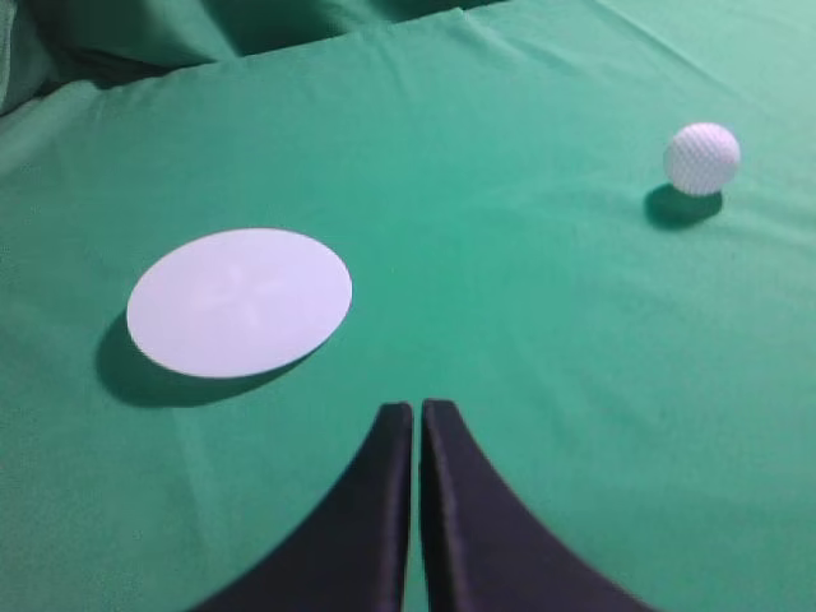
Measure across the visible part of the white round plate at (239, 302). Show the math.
Physical size ≈ 11.6 cm
Opposite edges: (126, 319), (351, 287)
Apparent size = √((351 − 126)² + (319 − 287)²) = 227 px
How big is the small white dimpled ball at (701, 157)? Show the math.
Physical size ≈ 3.8 cm
Opposite edges: (677, 133), (726, 183)
Apparent size = √((726 − 677)² + (183 − 133)²) = 70 px
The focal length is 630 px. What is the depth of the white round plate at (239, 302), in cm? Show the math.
Depth = focal length × physical size ÷ apparent size = 630 × 11.6 ÷ 227 = 32.2 cm
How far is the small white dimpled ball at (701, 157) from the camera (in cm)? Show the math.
Depth = focal length × physical size ÷ apparent size = 630 × 3.8 ÷ 70 = 34.2 cm
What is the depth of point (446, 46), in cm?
60.0
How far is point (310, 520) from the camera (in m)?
0.078
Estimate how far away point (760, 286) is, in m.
0.306
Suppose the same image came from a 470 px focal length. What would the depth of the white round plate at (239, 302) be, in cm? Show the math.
Depth = focal length × physical size ÷ apparent size = 470 × 11.6 ÷ 227 = 24.0 cm
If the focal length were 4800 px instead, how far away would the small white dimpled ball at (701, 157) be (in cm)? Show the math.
Depth = focal length × physical size ÷ apparent size = 4800 × 3.8 ÷ 70 = 260.6 cm
